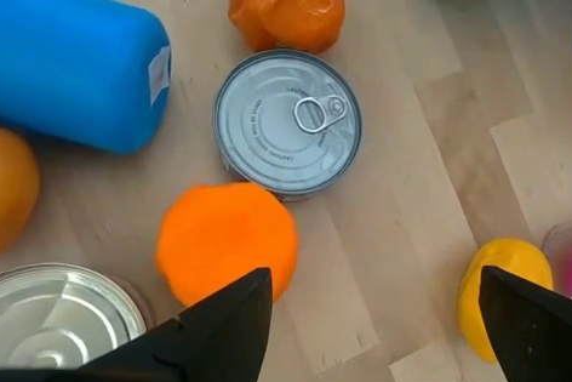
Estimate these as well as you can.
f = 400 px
> Looking at the image, how far left or right of the fingertips is the blue bottle? Roughly is fine.
5 inches to the left
> Compute the displacement from the fingertips to the small silver can near x=287, y=114 in the end-effector frame. Roughly is fine.
2 inches to the left, 1 inch up, 6 inches forward
> Is it an upward or downward move in the gripper's image to point at the blue bottle?
up
> How much more must the gripper move forward for its fingers to be level with the blue bottle? Roughly is fine.
3 inches
